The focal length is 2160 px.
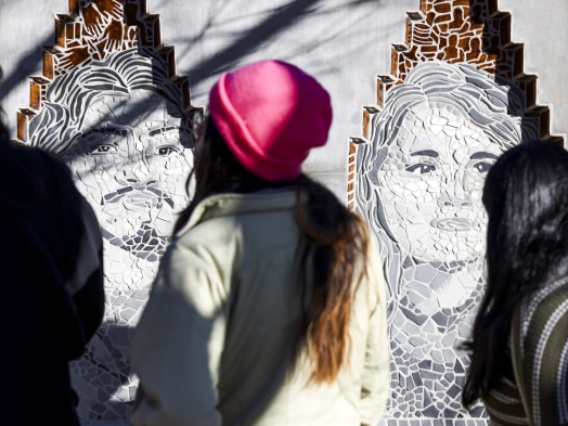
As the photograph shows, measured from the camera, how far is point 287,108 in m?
4.38

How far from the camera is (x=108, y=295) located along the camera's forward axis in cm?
871

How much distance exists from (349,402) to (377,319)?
213 millimetres

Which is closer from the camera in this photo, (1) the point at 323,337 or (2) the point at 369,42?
(1) the point at 323,337

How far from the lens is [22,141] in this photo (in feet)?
28.0

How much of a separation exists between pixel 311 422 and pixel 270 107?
650 millimetres

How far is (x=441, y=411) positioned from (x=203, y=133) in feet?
14.8

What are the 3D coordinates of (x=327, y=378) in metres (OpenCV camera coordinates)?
(0.09, 0.34, 4.41)

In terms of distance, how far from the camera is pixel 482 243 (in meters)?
8.80

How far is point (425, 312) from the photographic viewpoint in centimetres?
875

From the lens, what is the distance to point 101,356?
873 centimetres

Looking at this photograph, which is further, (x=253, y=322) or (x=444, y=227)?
(x=444, y=227)

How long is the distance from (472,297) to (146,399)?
4658 millimetres

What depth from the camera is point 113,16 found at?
27.9 feet

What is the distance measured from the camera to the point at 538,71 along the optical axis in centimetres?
858

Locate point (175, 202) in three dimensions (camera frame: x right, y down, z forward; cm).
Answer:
(-44, -4, 873)

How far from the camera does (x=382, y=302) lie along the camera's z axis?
15.7ft

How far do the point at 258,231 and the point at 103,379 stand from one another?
4.57 metres

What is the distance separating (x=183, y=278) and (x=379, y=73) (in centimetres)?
455

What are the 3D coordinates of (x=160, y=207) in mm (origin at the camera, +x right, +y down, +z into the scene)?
(-496, -22, 8722)

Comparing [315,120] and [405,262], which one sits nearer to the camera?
[315,120]
